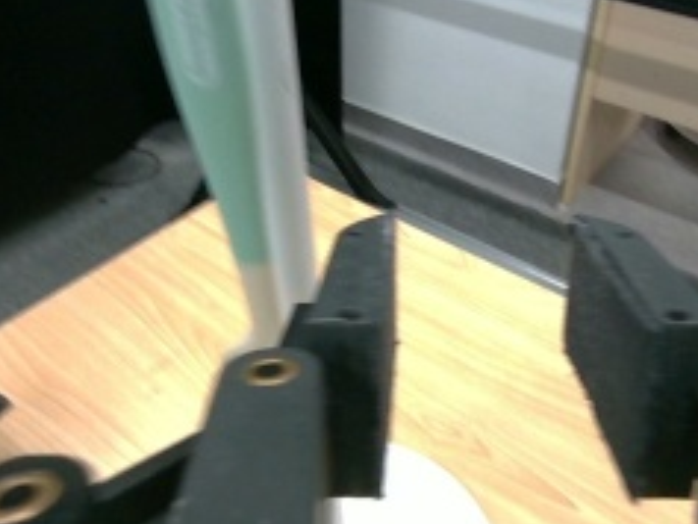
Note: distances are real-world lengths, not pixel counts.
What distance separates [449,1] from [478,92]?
0.235 metres

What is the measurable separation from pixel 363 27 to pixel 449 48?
27.5cm

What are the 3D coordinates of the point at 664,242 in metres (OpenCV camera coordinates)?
(0.790, -0.046, 1.518)

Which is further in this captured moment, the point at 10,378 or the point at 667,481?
the point at 10,378

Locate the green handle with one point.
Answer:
(204, 63)

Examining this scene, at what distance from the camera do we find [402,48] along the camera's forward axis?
166.7cm

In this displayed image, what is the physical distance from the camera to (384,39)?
1690mm

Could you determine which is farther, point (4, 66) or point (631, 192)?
point (631, 192)

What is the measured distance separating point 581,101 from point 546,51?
0.146 m

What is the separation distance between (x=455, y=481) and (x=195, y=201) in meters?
1.329

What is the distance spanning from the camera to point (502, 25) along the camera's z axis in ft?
4.739

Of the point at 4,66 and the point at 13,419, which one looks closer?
the point at 13,419

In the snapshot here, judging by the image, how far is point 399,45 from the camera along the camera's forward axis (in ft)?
5.487

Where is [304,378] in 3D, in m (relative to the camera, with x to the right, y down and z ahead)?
(-0.004, 0.012, 0.068)

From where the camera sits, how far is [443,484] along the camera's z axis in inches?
17.80

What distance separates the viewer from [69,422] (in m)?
0.529

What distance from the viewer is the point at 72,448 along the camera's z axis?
0.511 meters

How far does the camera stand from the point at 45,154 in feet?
5.075
